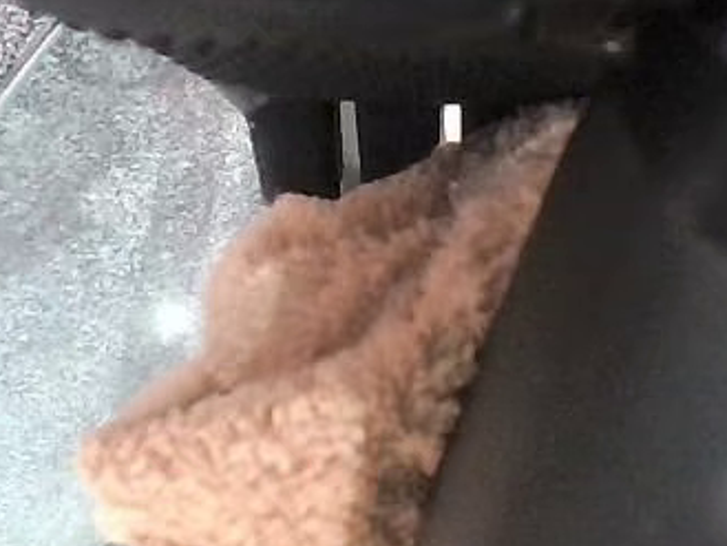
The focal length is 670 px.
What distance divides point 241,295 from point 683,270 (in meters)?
0.059

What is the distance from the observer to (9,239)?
56.3 cm

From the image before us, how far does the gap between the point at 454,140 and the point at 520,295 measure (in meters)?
0.031

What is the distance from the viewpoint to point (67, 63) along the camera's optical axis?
0.550 m

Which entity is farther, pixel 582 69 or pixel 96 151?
pixel 96 151

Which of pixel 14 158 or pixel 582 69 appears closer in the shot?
pixel 582 69

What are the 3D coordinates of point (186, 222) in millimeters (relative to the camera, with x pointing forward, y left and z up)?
(641, 160, 46)

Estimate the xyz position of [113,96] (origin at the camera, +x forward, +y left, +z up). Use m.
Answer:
(0.575, 0.199, 0.143)

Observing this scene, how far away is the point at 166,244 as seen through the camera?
637 mm

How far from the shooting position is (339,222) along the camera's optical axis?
0.286 feet

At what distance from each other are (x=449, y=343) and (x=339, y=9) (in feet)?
0.114

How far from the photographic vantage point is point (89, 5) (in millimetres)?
61

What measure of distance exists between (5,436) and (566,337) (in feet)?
2.108

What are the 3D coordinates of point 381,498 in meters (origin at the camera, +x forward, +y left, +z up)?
(0.076, -0.002, -0.026)

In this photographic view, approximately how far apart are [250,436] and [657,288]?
0.048 meters

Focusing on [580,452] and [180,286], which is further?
[180,286]

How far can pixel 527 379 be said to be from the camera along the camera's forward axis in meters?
0.062

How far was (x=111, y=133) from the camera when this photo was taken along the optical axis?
0.583 meters

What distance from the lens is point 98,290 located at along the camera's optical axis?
614 millimetres

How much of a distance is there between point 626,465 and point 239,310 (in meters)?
0.054

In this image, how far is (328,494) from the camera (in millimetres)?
76
